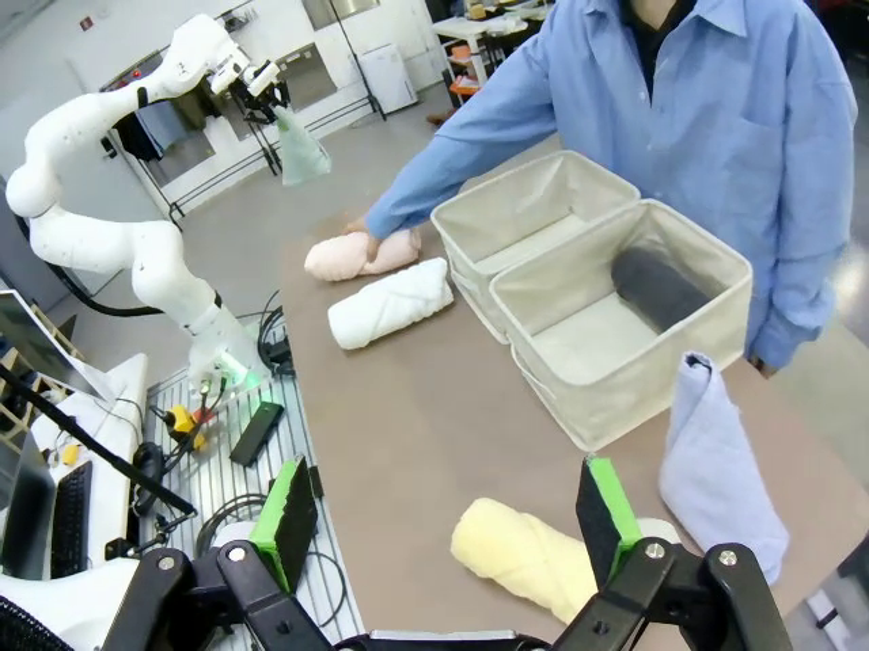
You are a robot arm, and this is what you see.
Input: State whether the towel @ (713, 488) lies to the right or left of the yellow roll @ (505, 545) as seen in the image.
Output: right
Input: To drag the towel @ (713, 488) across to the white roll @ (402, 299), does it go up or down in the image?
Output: up
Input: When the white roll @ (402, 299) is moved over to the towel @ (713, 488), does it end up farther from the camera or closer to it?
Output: closer
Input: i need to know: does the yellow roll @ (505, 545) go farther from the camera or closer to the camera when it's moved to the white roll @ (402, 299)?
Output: farther
